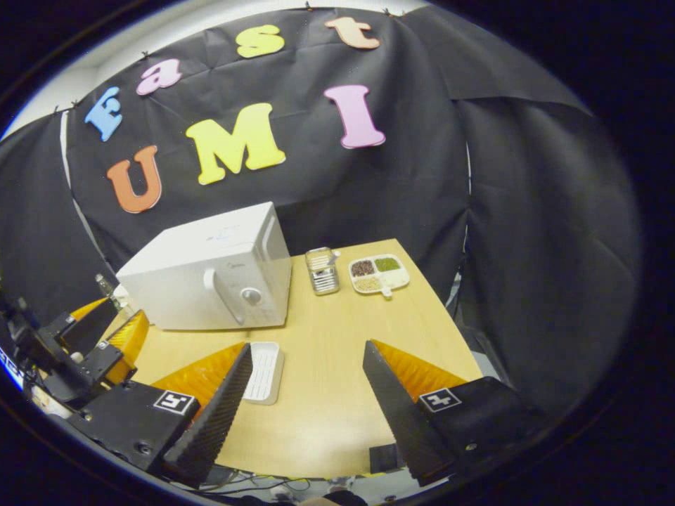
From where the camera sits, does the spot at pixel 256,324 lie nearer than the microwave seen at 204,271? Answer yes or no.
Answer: no
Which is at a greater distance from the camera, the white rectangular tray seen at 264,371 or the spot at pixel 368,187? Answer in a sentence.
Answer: The farther one is the spot at pixel 368,187.
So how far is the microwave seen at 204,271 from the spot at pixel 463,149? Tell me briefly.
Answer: About 103.3 centimetres apart.
